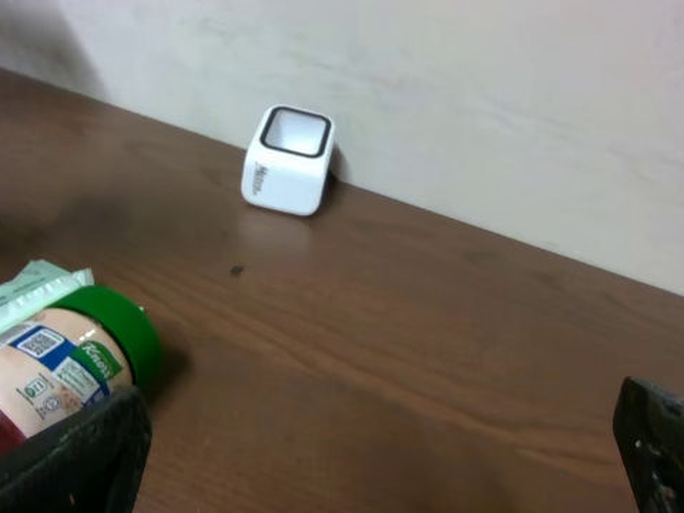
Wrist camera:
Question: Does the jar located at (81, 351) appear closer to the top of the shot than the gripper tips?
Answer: Yes.

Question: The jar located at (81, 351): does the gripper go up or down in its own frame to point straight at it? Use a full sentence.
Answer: For pointing at the jar located at (81, 351), the required vertical shift in gripper coordinates is down.

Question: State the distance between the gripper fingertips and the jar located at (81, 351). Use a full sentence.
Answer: Right now, the jar located at (81, 351) is 18.4 centimeters from the gripper tips.

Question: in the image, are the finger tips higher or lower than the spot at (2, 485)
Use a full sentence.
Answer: In the image, the finger tips appear higher than the spot at (2, 485).

